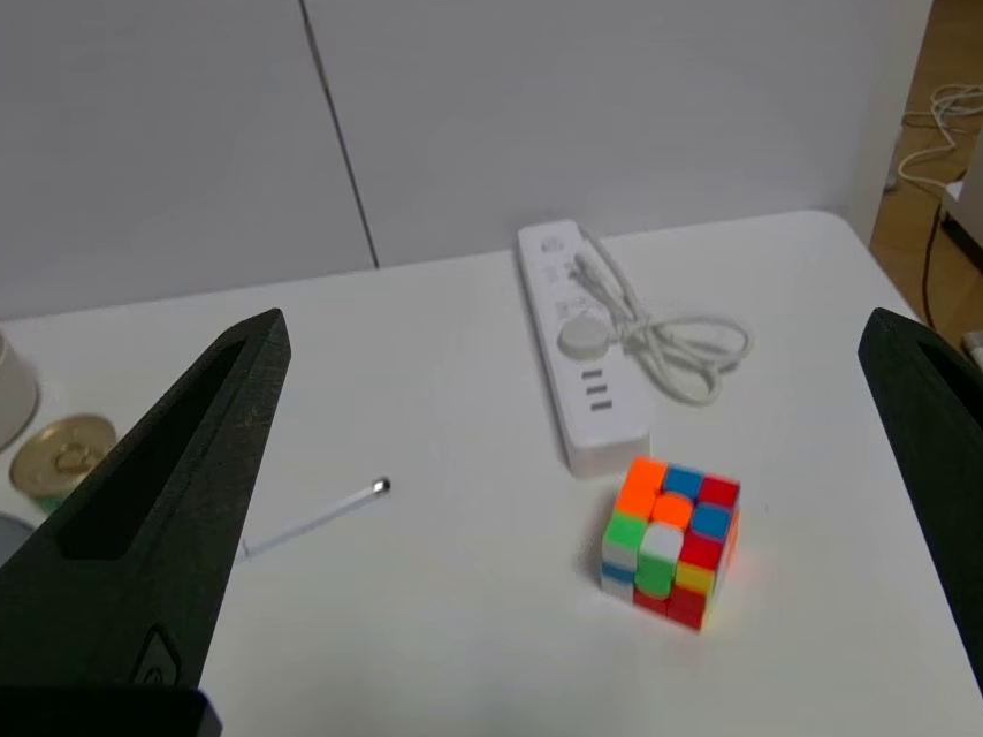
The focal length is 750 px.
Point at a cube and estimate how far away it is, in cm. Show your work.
Pixel: (668, 548)
Opposite edges: (644, 608), (695, 471)
Span in pixels = √((695 - 644)² + (608 - 471)²) = 146 px
Actual span ≈ 7.6 cm
Depth = focal length × actual span / span in pixels = 750 × 7.6 / 146 = 39.0 cm
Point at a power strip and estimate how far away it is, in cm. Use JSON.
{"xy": [601, 393], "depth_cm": 48.5}
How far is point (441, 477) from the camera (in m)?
0.48
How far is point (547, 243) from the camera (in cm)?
60.0
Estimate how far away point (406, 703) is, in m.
0.37
